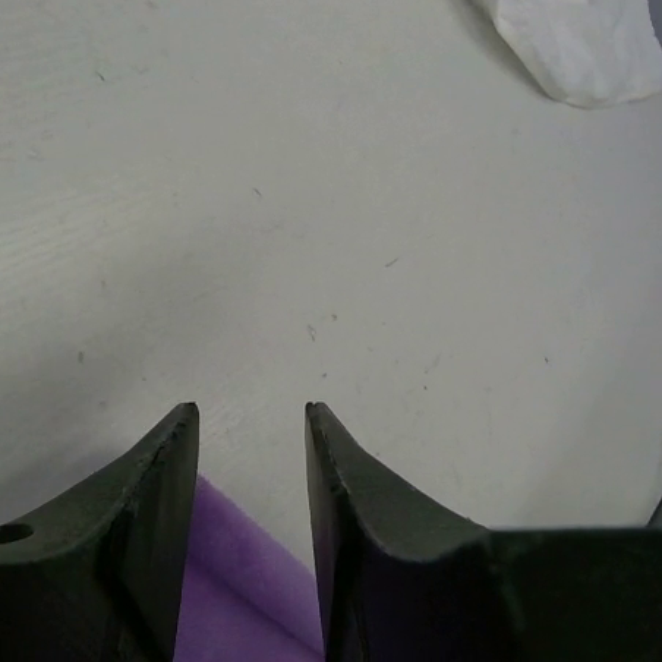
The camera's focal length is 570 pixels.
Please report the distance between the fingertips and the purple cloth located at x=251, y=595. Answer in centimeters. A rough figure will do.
10 cm
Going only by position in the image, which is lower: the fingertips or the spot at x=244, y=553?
the spot at x=244, y=553
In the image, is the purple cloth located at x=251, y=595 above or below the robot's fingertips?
below
